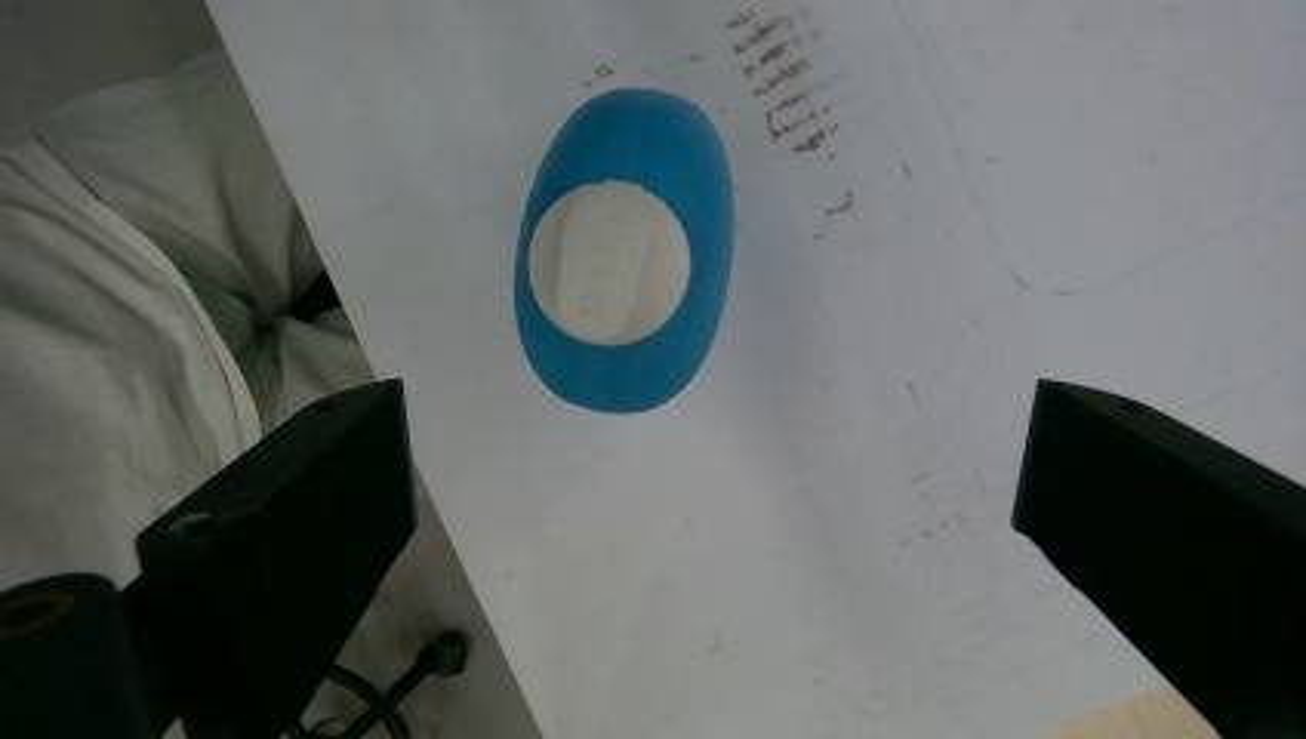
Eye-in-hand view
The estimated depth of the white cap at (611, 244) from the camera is 13cm.
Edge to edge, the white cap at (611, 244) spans 3cm.
